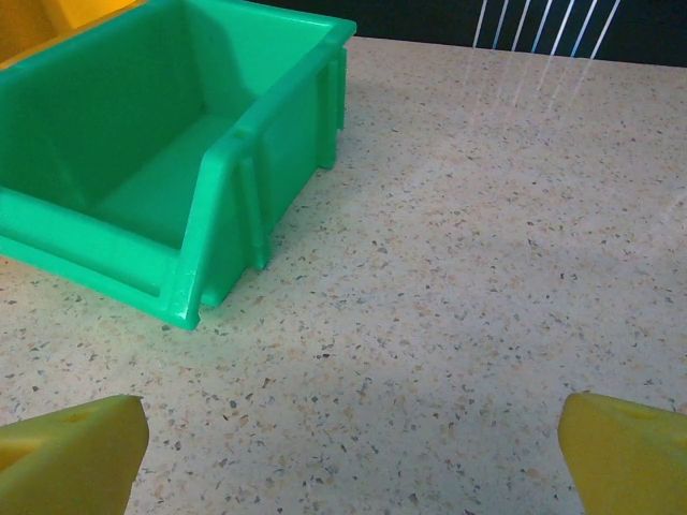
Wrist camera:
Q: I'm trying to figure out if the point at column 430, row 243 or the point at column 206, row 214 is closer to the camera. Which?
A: the point at column 206, row 214
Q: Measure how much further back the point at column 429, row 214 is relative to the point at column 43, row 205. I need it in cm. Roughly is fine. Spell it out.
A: seven centimetres
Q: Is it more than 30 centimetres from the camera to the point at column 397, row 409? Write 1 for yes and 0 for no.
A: 0
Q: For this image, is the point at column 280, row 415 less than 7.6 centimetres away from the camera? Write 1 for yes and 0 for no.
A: 0
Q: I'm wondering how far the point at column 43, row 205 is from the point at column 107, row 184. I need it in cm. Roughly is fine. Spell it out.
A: seven centimetres
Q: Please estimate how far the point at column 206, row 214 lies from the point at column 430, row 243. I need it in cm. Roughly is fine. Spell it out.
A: thirteen centimetres
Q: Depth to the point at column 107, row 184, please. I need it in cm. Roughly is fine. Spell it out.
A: twenty-four centimetres
